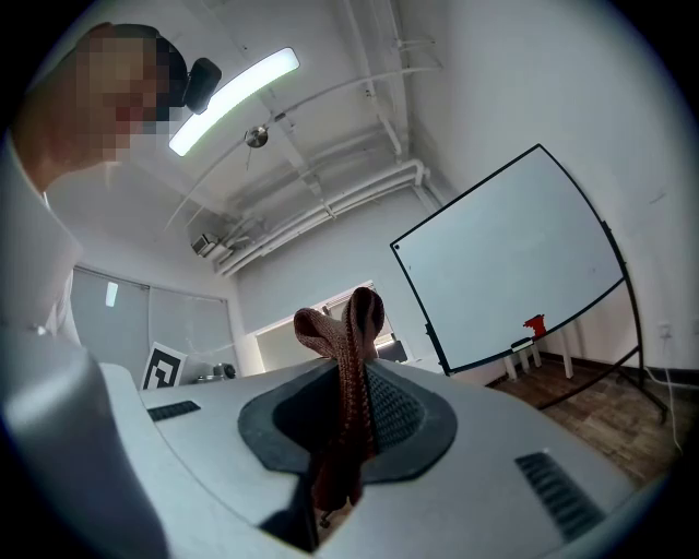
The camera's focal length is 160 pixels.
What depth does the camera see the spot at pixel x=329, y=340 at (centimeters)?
10.9cm
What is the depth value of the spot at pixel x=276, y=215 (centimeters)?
268.5cm
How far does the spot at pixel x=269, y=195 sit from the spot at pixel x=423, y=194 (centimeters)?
240.1cm
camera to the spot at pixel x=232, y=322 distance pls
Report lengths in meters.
2.233m
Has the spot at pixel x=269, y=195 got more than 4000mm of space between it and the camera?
no
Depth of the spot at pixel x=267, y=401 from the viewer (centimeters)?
6.1cm
